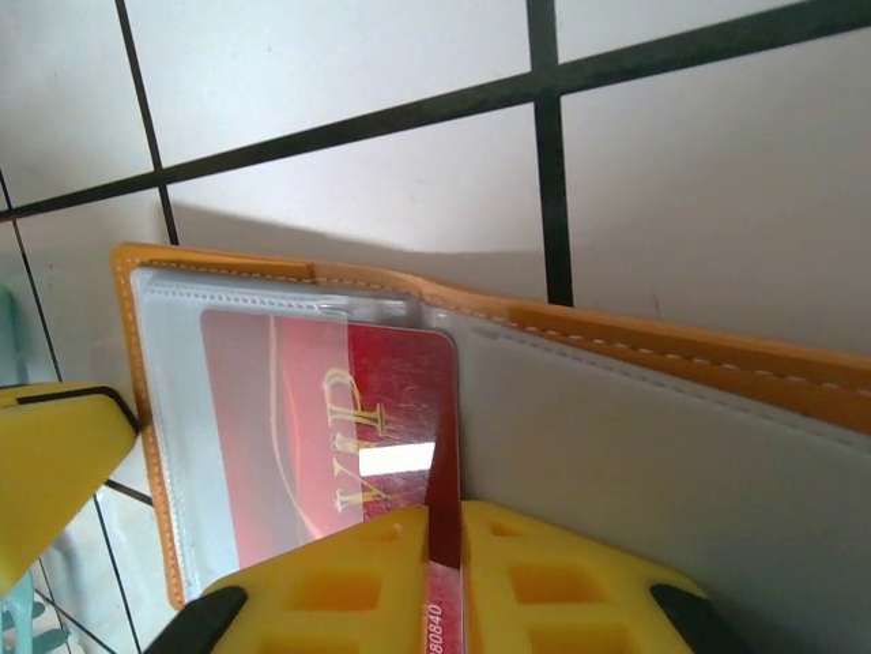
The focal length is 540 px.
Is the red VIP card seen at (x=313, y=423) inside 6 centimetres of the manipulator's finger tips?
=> yes
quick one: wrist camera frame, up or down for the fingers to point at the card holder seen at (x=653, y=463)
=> up
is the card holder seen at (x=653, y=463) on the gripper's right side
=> yes
